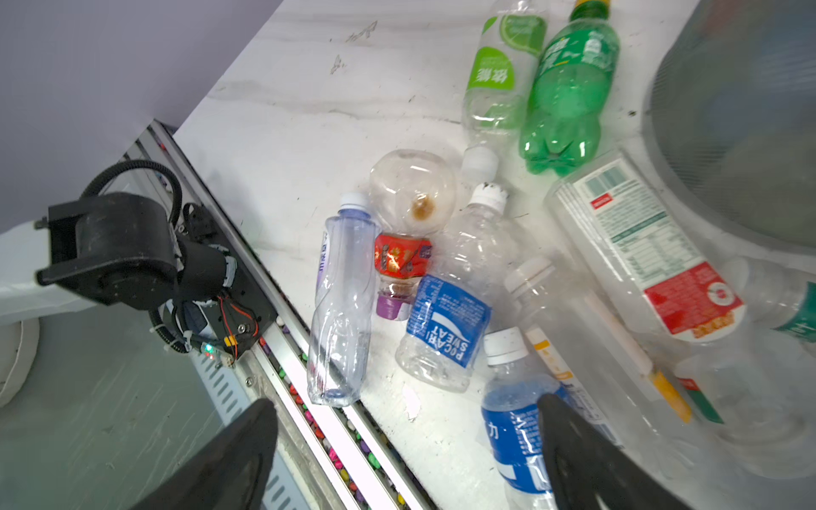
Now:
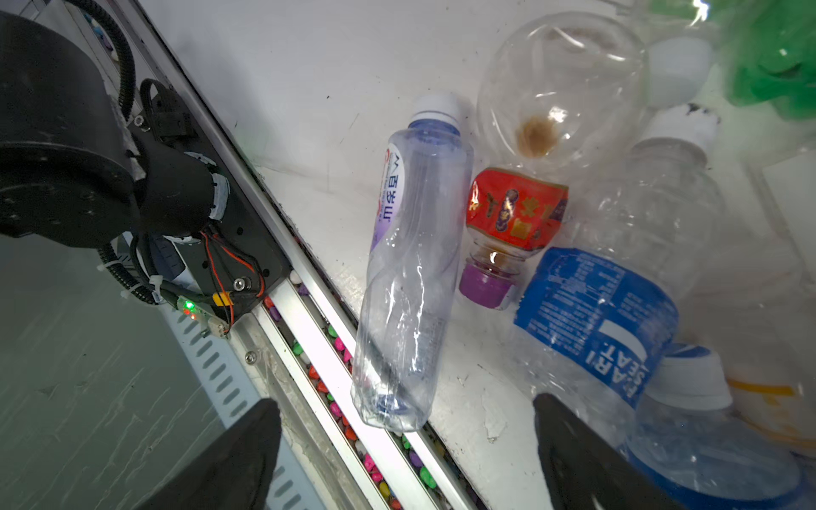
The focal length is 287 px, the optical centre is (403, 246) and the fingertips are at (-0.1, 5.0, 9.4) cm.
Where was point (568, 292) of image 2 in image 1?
[419, 299]
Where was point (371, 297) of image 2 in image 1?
[316, 321]
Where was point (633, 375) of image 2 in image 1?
[452, 343]
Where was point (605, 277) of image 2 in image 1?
[433, 287]
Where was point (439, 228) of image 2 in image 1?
[354, 272]
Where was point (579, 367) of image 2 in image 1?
[425, 344]
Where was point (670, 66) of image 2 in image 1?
[472, 163]
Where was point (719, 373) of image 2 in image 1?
[514, 339]
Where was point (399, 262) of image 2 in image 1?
[329, 297]
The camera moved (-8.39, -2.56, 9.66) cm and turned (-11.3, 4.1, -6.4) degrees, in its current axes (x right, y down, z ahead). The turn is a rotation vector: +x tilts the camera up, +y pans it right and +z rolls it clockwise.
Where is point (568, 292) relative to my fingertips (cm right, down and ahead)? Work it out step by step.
Match in image 1: (419, 299)
Lens distortion: small
With the camera's turn undone = (419, 299) rotated by (11.3, -4.1, 6.4) degrees = (396, 242)
Shift in x = 396 - 568 = -172 px
Pixels from centre = 396 - 403 = -7 px
Depth = (focal length · move right - pixels from centre · move ahead) / shift = (287 · (-8.39) - (-7) · 9.66) / (-172) = (-2407.93 - (-67.62)) / (-172) = -2340.31 / (-172) = 13.6 cm
Right of the camera ≈ 7.9 cm
Down from the camera ≈ 2.0 cm
Offset = (right, down, depth) - fingertips = (7.9, 2.0, 13.6) - (-0.1, 5.0, 9.4) = (8.0, -3.0, 4.2) cm
Between the fingers? no
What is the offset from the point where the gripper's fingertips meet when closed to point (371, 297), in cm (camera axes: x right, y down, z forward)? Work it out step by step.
Match in image 1: (316, 321)
Lens distortion: small
With the camera's turn undone = (316, 321) rotated by (11.3, -4.1, 6.4) degrees = (291, 253)
Shift in x = 291 - 371 = -80 px
Pixels from centre = 291 - 403 = -112 px
Depth = (focal length · move right - pixels from centre · move ahead) / shift = (287 · (-8.39) - (-112) · 9.66) / (-80) = (-2407.93 - (-1081.92)) / (-80) = -1326.01 / (-80) = 16.6 cm
Right of the camera ≈ -1.8 cm
Down from the camera ≈ 2.8 cm
Offset = (right, down, depth) - fingertips = (-1.8, 2.8, 16.6) - (-0.1, 5.0, 9.4) = (-1.7, -2.2, 7.2) cm
Between the fingers? no
